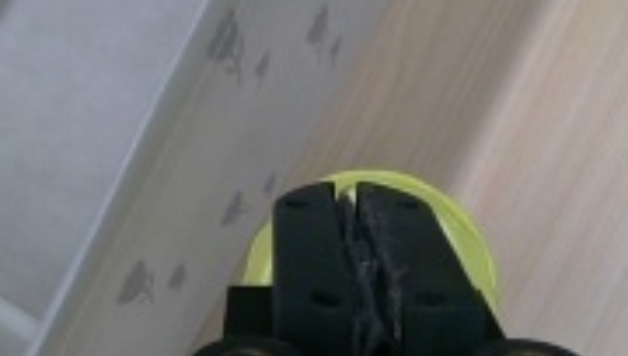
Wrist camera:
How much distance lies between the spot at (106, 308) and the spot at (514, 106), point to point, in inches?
10 inches
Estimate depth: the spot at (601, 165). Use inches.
16 inches
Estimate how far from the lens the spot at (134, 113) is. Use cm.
45 centimeters
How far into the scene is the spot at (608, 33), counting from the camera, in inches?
16 inches
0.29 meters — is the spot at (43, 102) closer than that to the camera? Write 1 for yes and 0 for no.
0
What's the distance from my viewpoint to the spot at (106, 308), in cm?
27 centimeters
